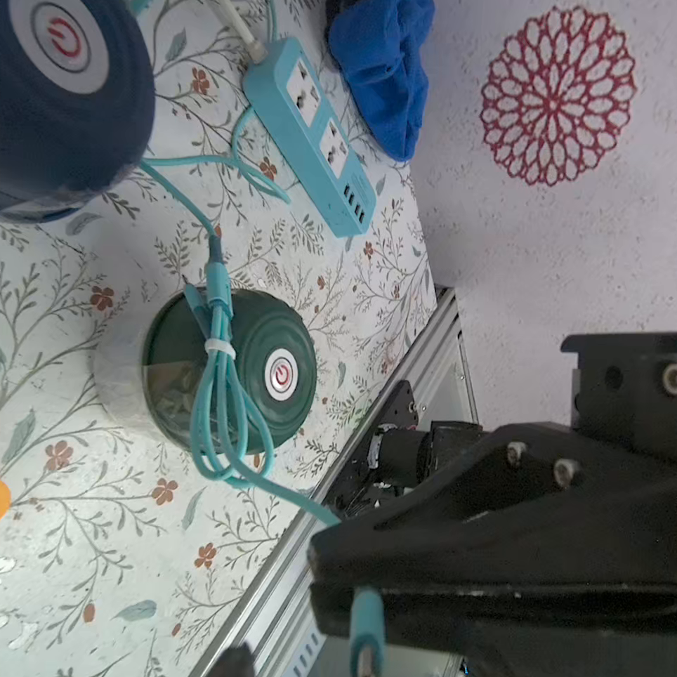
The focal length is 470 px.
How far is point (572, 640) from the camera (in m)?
0.096
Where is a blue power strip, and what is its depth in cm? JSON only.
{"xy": [281, 84], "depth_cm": 33.5}
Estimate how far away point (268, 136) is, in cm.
37.0
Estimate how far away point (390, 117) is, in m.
0.470
